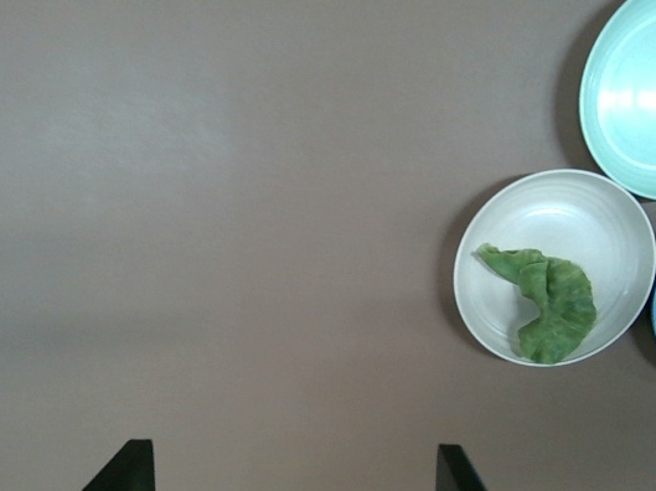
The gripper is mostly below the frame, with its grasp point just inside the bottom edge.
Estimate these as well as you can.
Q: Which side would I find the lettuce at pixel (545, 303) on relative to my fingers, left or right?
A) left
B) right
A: B
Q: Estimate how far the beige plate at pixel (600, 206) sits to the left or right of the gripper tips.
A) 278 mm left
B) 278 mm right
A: B
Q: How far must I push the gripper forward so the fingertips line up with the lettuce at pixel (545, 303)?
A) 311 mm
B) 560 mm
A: A
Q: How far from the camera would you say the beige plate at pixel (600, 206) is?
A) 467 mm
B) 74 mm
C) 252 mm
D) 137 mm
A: A
